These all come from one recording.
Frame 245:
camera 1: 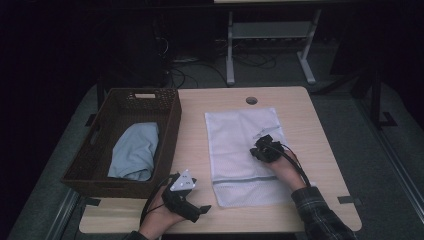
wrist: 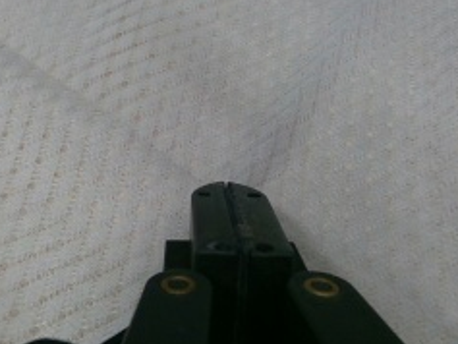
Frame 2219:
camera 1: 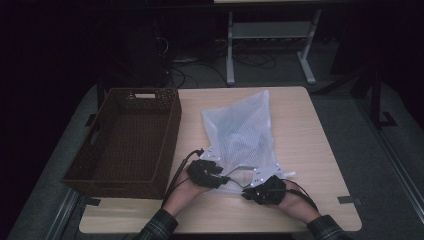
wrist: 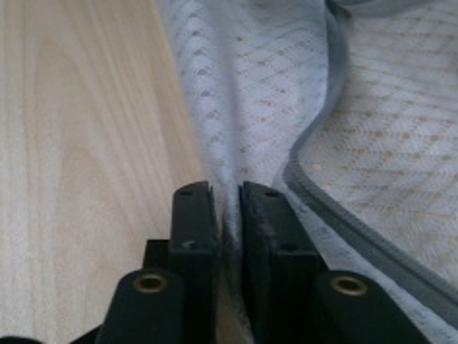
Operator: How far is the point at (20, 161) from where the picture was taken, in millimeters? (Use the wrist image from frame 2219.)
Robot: Close to 118 mm.
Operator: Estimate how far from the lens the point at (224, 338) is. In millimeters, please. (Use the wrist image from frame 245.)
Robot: 76 mm from the camera.
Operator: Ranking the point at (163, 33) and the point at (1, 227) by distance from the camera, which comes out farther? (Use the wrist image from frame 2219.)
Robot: The point at (163, 33) is further away.
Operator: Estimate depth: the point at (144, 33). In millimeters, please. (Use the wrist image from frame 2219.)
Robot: Looks like 142 mm.
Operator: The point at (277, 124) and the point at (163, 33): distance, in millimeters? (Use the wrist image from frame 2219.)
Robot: Straight line: 56 mm.
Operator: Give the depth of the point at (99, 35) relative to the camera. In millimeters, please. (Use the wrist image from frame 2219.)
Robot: It's roughly 141 mm from the lens.
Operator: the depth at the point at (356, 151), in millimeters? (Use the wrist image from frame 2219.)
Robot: 111 mm from the camera.
